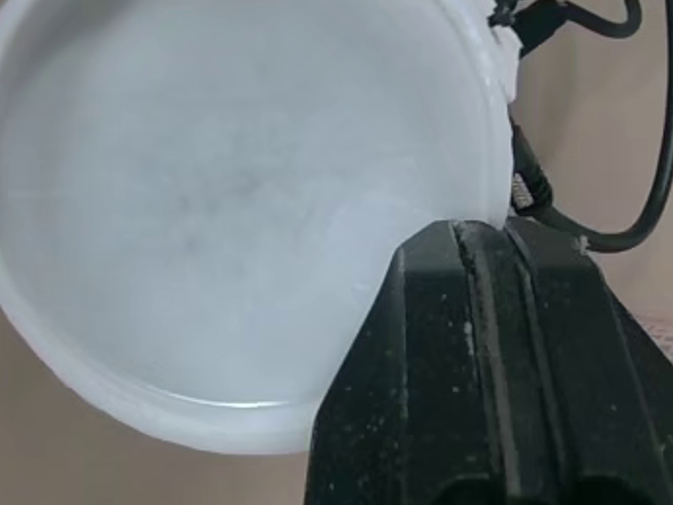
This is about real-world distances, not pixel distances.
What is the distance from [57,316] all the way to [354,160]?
0.043 meters

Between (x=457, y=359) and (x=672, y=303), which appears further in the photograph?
(x=672, y=303)

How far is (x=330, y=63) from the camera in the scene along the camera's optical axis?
103mm

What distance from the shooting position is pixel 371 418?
0.065 m

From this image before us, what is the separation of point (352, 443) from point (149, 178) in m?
0.056

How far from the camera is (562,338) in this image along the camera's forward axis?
0.066 meters

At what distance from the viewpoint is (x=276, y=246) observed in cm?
10.9

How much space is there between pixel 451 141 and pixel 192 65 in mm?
36

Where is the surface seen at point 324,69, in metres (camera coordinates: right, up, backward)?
(-0.002, 0.025, -0.103)

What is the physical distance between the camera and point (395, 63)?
0.102 meters

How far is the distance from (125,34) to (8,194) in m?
0.024

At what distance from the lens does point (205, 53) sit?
102 mm

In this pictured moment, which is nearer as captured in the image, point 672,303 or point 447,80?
point 447,80

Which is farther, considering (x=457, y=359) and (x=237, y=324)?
(x=237, y=324)

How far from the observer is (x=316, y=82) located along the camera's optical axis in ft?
0.341

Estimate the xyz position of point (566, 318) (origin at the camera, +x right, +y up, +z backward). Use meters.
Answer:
(0.021, -0.006, -0.068)

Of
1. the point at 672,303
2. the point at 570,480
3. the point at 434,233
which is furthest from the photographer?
the point at 672,303

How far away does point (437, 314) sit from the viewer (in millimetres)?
71

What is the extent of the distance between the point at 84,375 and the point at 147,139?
0.031 m

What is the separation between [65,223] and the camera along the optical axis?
103mm

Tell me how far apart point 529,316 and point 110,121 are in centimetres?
6.2

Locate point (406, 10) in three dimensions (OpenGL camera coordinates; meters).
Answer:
(0.009, 0.031, -0.097)

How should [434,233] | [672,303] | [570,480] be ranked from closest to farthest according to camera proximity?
[570,480] < [434,233] < [672,303]
